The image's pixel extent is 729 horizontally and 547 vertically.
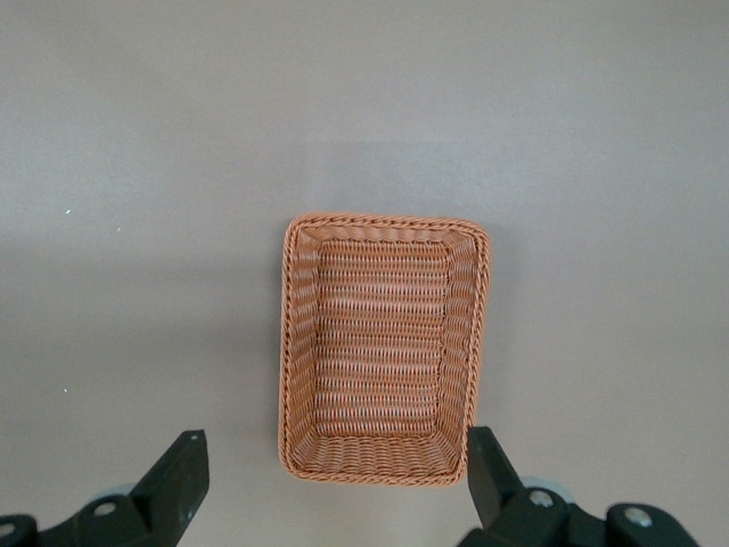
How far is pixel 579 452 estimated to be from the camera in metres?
0.61

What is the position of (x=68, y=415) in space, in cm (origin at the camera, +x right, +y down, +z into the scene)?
(-41.8, 19.6, 61.1)

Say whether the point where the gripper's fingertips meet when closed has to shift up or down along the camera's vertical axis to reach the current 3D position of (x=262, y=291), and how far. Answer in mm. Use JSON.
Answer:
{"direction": "up", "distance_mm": 39}

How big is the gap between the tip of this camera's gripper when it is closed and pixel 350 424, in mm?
469

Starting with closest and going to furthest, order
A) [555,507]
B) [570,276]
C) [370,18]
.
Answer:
[555,507], [370,18], [570,276]

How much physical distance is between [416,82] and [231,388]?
0.47 meters

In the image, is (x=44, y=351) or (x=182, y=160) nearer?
(x=182, y=160)

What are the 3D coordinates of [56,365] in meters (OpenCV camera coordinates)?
(-0.429, 0.124, 0.602)

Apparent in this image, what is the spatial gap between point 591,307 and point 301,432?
420 millimetres

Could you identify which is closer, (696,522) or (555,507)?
(555,507)

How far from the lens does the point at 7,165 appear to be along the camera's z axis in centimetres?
56.7

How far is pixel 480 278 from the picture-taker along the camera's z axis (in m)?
0.52

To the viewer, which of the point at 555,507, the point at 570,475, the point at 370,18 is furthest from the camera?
the point at 570,475

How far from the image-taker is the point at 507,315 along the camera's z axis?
0.59 metres

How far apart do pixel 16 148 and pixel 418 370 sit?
1.966ft

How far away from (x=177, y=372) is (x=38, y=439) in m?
0.23

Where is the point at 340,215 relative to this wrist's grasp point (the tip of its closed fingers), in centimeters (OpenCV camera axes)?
(-2.2, -13.1, 36.3)

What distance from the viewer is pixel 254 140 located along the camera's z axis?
0.56m

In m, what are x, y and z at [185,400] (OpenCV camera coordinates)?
(-0.253, 0.174, 0.608)

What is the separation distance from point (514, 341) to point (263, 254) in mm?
353

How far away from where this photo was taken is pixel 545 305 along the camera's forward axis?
0.58 metres

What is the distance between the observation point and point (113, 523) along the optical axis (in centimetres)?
9.8

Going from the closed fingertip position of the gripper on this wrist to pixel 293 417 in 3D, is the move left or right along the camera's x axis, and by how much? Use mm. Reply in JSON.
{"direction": "left", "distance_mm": 83}

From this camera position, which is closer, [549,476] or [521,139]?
[521,139]

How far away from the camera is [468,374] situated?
0.54m

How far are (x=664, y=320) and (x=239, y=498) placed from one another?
63.7cm

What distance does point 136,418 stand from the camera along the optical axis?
0.61m
